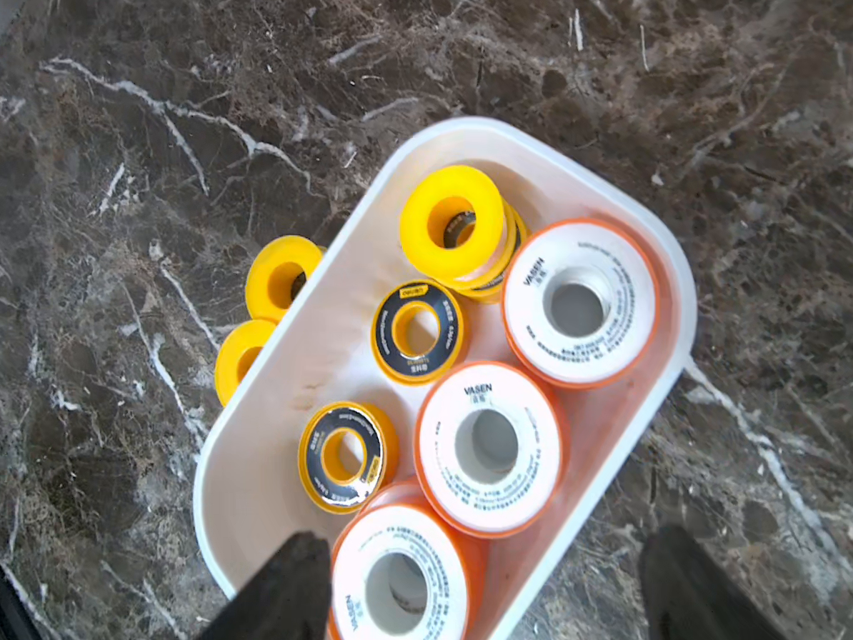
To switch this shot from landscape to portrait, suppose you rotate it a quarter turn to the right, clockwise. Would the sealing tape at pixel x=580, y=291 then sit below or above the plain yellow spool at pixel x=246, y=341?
below
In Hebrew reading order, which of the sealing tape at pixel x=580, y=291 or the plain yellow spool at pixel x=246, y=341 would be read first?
the sealing tape
